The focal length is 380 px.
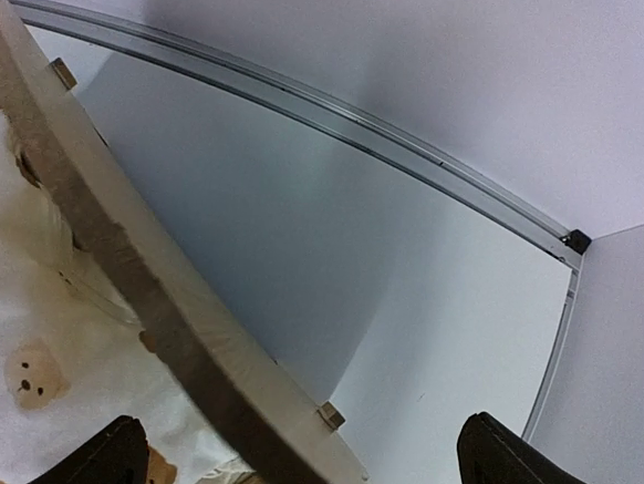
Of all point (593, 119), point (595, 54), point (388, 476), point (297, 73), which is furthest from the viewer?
point (297, 73)

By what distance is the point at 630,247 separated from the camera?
0.336 m

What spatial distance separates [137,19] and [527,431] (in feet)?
2.142

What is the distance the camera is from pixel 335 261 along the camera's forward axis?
0.347 meters

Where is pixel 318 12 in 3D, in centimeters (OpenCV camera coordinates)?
(-0.2, -19.5, 28.5)

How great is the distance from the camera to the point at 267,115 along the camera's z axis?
0.367 m

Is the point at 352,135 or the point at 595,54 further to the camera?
the point at 352,135

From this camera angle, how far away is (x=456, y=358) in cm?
34.5

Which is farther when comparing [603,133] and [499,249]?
[499,249]

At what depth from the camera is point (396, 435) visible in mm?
319

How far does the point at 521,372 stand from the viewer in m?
0.353

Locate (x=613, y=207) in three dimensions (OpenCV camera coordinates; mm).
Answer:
(316, -38, 328)

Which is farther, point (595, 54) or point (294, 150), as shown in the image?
point (294, 150)

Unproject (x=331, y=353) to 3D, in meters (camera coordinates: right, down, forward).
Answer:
(0.009, 0.099, 0.328)

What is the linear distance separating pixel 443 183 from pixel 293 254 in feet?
0.572

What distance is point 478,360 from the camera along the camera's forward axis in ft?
1.142

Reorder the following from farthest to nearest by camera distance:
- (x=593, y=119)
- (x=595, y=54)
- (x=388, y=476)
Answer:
(x=388, y=476) > (x=593, y=119) > (x=595, y=54)

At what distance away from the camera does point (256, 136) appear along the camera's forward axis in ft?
1.180

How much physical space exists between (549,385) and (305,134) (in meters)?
0.383

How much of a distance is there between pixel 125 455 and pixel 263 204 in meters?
0.289

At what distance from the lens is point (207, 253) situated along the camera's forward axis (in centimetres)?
32.8

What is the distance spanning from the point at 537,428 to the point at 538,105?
1.095 feet

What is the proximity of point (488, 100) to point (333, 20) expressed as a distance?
0.150 metres
